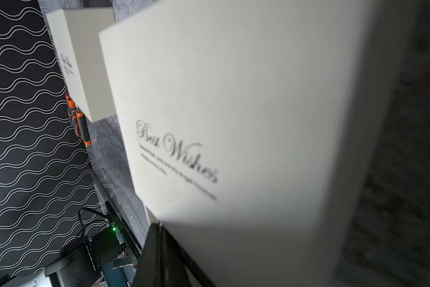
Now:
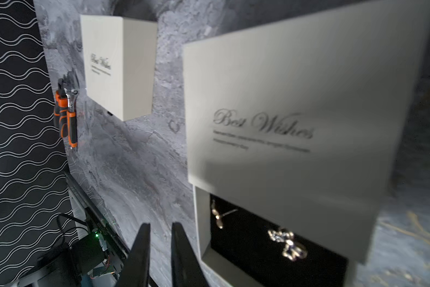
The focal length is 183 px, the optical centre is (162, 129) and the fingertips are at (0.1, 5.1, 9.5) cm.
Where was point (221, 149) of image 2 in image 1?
[148, 167]
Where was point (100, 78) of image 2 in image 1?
[70, 77]
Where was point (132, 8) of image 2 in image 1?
out of view
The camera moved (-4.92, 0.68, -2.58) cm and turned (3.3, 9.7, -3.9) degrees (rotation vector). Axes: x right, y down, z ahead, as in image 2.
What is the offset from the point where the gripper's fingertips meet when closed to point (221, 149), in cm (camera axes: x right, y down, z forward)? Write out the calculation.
Same point in image 1: (148, 167)
Lens distortion: small
Without the rotation = (148, 167) rotated by (-3.3, -9.7, 3.9) degrees = (113, 177)
Disparity in x = 113 - 221 = -108 px
Pixels from centre = 113 - 162 = -49 px
Depth = (focal length * move right - pixels from centre * move ahead) / disparity = (183 * (-4.92) - (-49) * (-2.58)) / (-108) = (-900.36 - 126.42) / (-108) = -1026.78 / (-108) = 9.5 cm
Right of the camera = (x - centre x) * depth / focal length = (221 - 162) * 9.5 / 183 = 3.1 cm
Down from the camera = (y - centre y) * depth / focal length = (149 - 129) * 9.5 / 183 = 1.0 cm
From the fingertips = (right, down, depth) - fingertips = (3.1, 1.0, 9.5) - (0.1, 5.1, 9.5) = (3.0, -4.1, 0.0) cm
Between the fingers? no
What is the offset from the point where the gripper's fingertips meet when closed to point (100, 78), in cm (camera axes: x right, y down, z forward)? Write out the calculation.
Same point in image 1: (70, 77)
Lens distortion: small
Without the rotation = (70, 77) rotated by (-3.3, -9.7, 3.9) degrees = (33, 76)
Disparity in x = 33 - 100 = -67 px
Pixels from centre = 33 - 162 = -129 px
Depth = (focal length * move right - pixels from centre * move ahead) / disparity = (183 * (-4.92) - (-129) * (-2.58)) / (-67) = (-900.36 - 332.82) / (-67) = -1233.18 / (-67) = 18.4 cm
Right of the camera ≈ -6.2 cm
Down from the camera ≈ -4.8 cm
From the fingertips = (right, down, depth) - fingertips = (-6.2, -4.8, 18.4) - (0.1, 5.1, 9.5) = (-6.3, -9.9, 8.9) cm
Between the fingers? no
